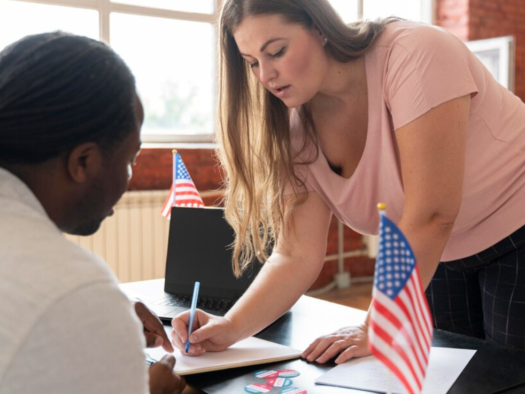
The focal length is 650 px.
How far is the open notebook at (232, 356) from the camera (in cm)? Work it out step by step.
Endpoints: (150, 361), (289, 347)
Real span ≈ 25.1 cm
Apparent span = sqrt((289 - 150)^2 + (361 - 347)^2) = 140 px
Distance = focal length * real span / apparent span = 650 * 25.1 / 140 = 116.5 cm
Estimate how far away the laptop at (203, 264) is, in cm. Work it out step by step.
Endpoints: (215, 208), (215, 314)
Real span ≈ 27.7 cm
Apparent span = 314 - 208 = 106 px
Distance = focal length * real span / apparent span = 650 * 27.7 / 106 = 169.9 cm
